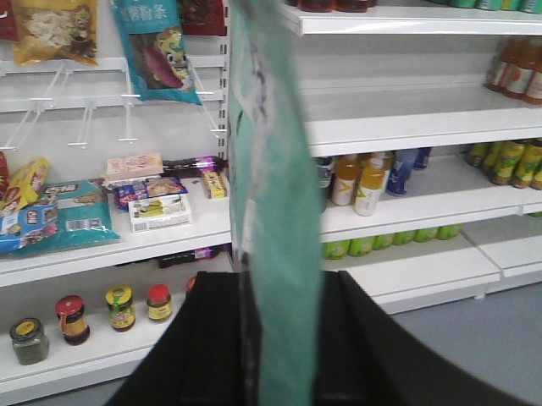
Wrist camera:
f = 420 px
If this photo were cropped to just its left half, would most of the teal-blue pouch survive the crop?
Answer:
yes
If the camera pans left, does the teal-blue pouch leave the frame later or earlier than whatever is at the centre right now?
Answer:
later
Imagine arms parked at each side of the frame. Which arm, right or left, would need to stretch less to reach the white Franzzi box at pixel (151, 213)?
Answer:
left
